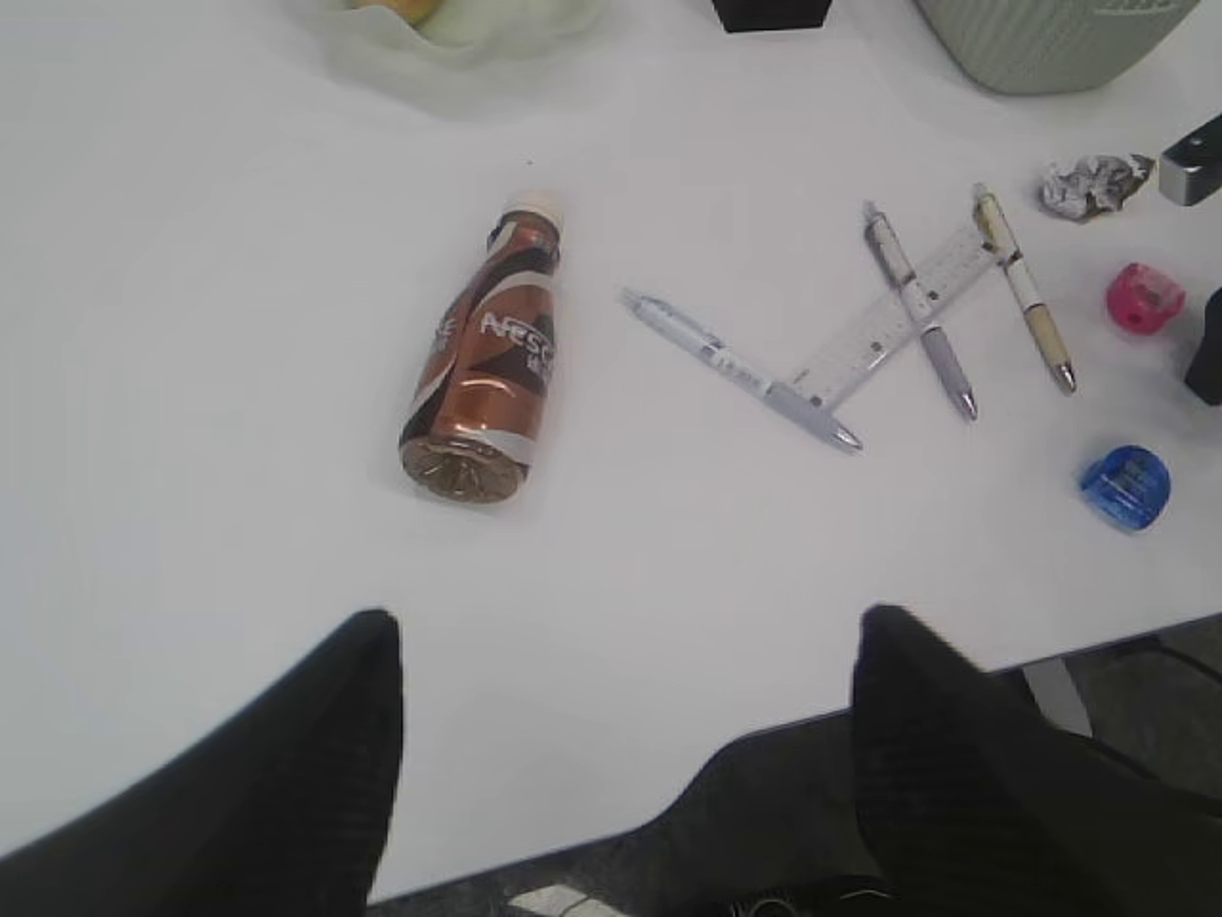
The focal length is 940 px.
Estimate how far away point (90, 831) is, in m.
0.072
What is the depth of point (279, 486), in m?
0.429
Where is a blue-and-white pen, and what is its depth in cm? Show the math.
Position in the image: (652, 310)
Endpoints: (622, 291), (860, 450)
Size in pixels = √((860 - 622)² + (450 - 291)²) = 286 px
True size ≈ 15.1 cm
Depth = focal length · true size / size in pixels = 940 · 15.1 / 286 = 49.6 cm
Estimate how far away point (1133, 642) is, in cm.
46.6
